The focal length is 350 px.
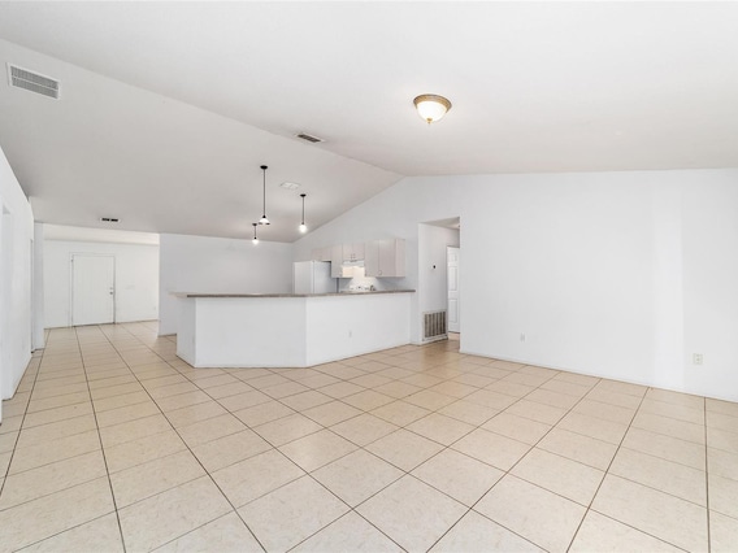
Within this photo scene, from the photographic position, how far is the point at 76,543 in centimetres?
169

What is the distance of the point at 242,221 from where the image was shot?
25.3 ft

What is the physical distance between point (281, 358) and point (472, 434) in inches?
117

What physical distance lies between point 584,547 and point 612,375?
324cm

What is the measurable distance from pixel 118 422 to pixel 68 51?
3.01 m

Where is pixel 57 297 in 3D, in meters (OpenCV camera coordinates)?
(-8.08, 0.56, 9.42)

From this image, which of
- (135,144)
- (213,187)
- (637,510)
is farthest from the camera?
(213,187)

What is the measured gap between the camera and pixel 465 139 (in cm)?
369

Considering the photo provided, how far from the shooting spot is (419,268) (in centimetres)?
642

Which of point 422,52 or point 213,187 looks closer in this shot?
point 422,52

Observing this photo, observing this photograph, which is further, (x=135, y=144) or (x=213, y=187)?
(x=213, y=187)

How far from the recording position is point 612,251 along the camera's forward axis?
13.5 feet

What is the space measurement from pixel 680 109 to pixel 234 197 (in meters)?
6.15

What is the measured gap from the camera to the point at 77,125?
12.9 feet

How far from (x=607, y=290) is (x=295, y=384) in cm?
399

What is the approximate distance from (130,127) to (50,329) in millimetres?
7959

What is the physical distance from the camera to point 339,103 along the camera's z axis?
3.10 m

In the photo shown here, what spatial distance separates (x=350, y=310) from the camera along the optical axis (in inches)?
218

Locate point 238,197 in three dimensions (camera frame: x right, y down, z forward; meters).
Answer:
(-2.35, -1.43, 6.41)

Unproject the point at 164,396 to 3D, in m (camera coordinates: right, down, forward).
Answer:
(-2.15, 1.27, 3.76)

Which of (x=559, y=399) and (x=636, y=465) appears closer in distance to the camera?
(x=636, y=465)

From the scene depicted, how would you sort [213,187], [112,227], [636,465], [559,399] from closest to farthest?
1. [636,465]
2. [559,399]
3. [213,187]
4. [112,227]

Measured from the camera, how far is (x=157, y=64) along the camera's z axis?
2748 mm
